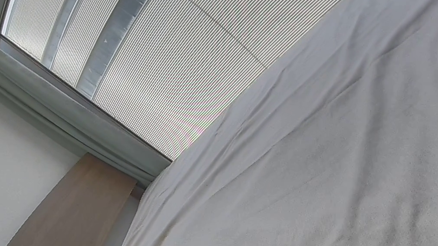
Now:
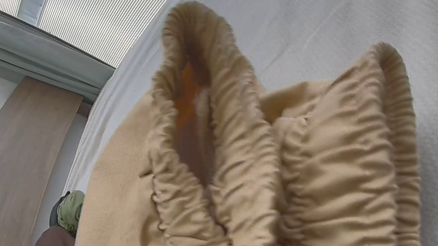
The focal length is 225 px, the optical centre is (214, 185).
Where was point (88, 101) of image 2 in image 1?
[141, 186]
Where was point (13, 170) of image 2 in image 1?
[65, 240]
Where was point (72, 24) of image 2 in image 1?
[136, 115]
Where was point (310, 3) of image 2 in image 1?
[369, 234]
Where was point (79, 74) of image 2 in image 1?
[136, 161]
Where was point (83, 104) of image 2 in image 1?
[137, 188]
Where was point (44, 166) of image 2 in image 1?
[93, 242]
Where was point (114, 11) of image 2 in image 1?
[175, 111]
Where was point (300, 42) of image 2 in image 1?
out of view
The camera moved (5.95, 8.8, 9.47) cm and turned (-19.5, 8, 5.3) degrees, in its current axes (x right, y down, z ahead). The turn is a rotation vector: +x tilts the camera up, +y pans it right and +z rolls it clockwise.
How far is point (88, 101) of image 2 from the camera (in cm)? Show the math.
Match in image 1: (141, 186)
Lens distortion: too large to triangulate
Estimated depth ≈ 122.1 cm
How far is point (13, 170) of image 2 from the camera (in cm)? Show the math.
Match in image 1: (65, 240)
Lens distortion: too large to triangulate
Estimated depth ≈ 81.0 cm
